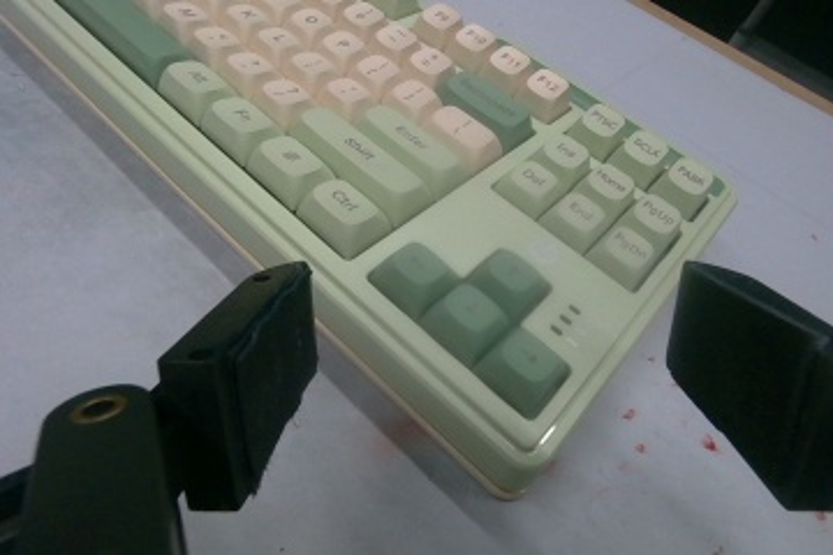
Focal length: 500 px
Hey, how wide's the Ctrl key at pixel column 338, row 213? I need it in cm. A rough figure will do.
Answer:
2 centimetres.
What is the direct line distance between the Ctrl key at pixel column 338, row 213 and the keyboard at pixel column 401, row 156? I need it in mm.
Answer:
36 millimetres.
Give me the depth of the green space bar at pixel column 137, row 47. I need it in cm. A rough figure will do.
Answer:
17 centimetres.
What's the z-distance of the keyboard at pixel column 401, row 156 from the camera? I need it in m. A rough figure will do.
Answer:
0.16 metres.
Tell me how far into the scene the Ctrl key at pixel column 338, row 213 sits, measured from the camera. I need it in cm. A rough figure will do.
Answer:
14 centimetres.
